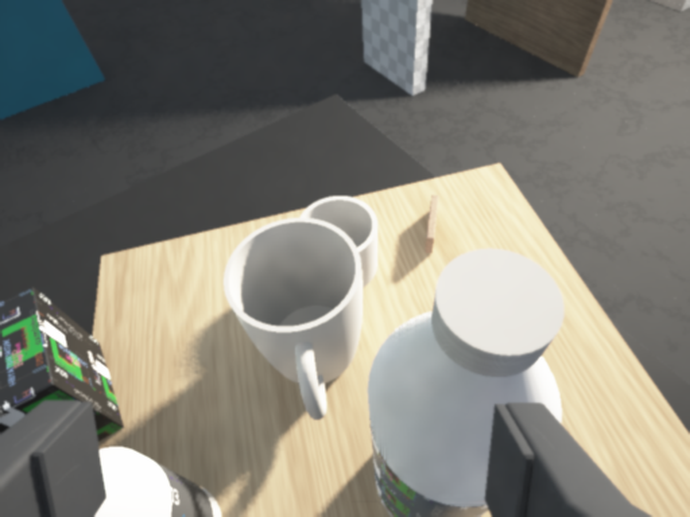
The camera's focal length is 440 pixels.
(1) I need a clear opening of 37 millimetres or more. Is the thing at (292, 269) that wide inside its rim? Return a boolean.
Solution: true
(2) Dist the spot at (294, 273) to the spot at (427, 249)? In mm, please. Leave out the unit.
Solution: 122
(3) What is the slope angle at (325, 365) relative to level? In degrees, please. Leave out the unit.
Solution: 85
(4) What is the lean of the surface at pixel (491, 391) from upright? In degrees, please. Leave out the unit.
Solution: 26
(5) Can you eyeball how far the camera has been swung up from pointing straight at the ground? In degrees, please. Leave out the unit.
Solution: 37
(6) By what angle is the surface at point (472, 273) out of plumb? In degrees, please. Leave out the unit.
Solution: 90
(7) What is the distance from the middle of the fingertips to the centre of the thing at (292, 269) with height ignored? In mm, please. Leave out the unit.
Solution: 131
